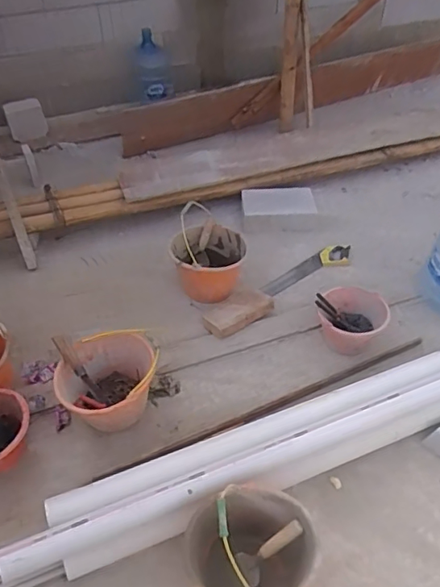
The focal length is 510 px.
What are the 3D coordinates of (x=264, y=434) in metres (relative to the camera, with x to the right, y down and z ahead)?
(0.135, 0.426, 1.544)

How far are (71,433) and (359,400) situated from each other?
3.342 ft

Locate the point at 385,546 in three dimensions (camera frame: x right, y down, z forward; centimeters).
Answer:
(47.4, 72.4, 147.5)

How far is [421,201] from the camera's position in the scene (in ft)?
9.00

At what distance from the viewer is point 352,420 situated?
1528 mm

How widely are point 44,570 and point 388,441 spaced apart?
1.10 meters

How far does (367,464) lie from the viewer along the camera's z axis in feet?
5.58

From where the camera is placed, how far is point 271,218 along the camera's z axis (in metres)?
2.64

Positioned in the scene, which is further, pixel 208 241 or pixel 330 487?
pixel 208 241

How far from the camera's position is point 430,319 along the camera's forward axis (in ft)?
6.77

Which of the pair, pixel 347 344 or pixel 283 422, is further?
pixel 347 344

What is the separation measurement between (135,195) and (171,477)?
6.029 feet

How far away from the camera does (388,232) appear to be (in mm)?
2546

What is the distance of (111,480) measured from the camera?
4.773 ft

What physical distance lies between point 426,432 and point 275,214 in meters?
1.35

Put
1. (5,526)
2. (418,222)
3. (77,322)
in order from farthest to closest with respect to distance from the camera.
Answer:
(418,222) → (77,322) → (5,526)

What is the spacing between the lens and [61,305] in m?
2.61

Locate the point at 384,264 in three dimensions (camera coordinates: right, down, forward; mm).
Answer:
(759, -136, 2357)

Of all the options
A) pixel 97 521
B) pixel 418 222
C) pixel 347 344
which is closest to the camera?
pixel 97 521

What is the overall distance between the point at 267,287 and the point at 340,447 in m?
0.96

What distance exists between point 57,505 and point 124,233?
1742 millimetres

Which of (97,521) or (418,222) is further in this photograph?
(418,222)

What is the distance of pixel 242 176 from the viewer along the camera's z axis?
9.385 feet
